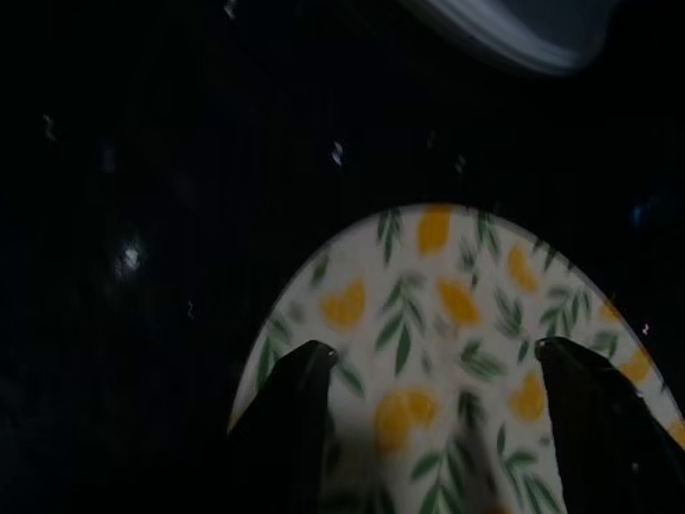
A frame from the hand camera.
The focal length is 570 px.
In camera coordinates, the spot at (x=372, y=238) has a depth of 0.182 metres.
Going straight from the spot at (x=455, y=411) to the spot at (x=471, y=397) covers 0.008 metres.
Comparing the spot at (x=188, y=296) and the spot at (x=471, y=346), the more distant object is the spot at (x=471, y=346).
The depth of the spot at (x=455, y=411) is 0.163 metres.
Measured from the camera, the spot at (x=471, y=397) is 0.169 metres away.
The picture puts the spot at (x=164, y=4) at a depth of 0.180 metres.
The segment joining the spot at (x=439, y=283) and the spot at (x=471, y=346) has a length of 0.023 metres.
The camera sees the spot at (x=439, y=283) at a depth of 0.187 metres.
